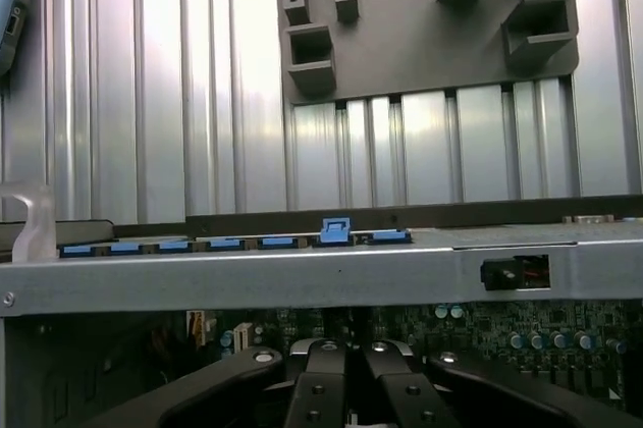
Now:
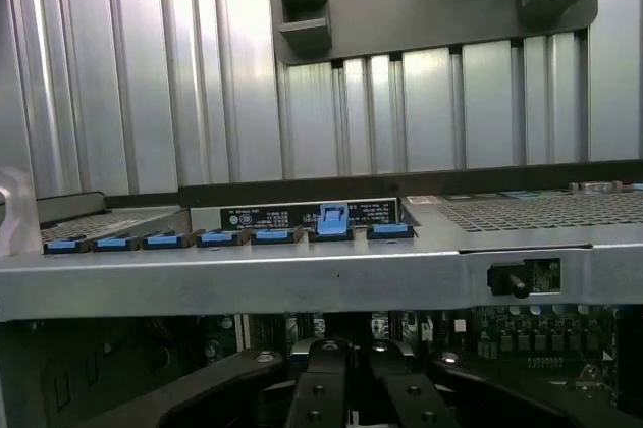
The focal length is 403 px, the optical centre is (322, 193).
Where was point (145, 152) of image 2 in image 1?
[155, 184]
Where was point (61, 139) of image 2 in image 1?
[77, 170]
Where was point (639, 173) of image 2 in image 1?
[629, 208]
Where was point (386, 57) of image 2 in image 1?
[386, 100]
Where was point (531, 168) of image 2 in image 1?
[525, 202]
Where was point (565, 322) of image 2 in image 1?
[567, 357]
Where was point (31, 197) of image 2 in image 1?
[51, 208]
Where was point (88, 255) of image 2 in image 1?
[101, 258]
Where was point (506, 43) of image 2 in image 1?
[497, 88]
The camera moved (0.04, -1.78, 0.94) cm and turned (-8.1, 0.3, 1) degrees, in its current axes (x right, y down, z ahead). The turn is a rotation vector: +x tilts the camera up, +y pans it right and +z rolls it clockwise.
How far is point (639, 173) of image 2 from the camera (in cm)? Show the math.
In image 1: (629, 208)
Lens distortion: small
Without the rotation = (629, 208) rotated by (8.1, -0.3, -1) degrees = (627, 146)
Parallax in y = 146 - 173 = -27 px
Pixels from centre = 146 - 193 = -47 px
Depth = (focal length · move down - pixels from centre · move ahead) / parallax = (403 · (-1.78) - (-47) · 0.94) / (-27) = (-717.34 - (-44.18)) / (-27) = -673.16 / (-27) = 24.9 cm
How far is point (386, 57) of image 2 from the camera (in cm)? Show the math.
In image 1: (386, 100)
Lens distortion: small
Without the rotation = (386, 100) rotated by (8.1, -0.3, -1) degrees = (384, 36)
Parallax in y = 36 - 57 = -21 px
Pixels from centre = 36 - 193 = -157 px
Depth = (focal length · move down - pixels from centre · move ahead) / parallax = (403 · (-1.78) - (-157) · 0.94) / (-21) = (-717.34 - (-147.58)) / (-21) = -569.76 / (-21) = 27.1 cm
